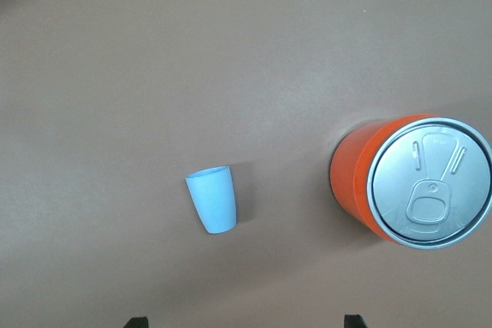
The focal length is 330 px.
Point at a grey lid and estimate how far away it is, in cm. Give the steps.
Location: (433, 172)
Edge pixels: (384, 230), (480, 134)
Apparent size = √((480 − 384)² + (230 − 134)²) = 136 px
Physical size ≈ 16.7 cm
Depth = focal length × physical size ÷ apparent size = 330 × 16.7 ÷ 136 = 40.5 cm
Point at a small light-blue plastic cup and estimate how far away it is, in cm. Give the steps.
Location: (210, 185)
Edge pixels: (194, 204), (233, 197)
Apparent size = √((233 − 194)² + (204 − 197)²) = 40 px
Physical size ≈ 6.8 cm
Depth = focal length × physical size ÷ apparent size = 330 × 6.8 ÷ 40 = 56.1 cm
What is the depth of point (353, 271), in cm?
63.7
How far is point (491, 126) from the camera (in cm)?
58.9
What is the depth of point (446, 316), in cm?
65.1
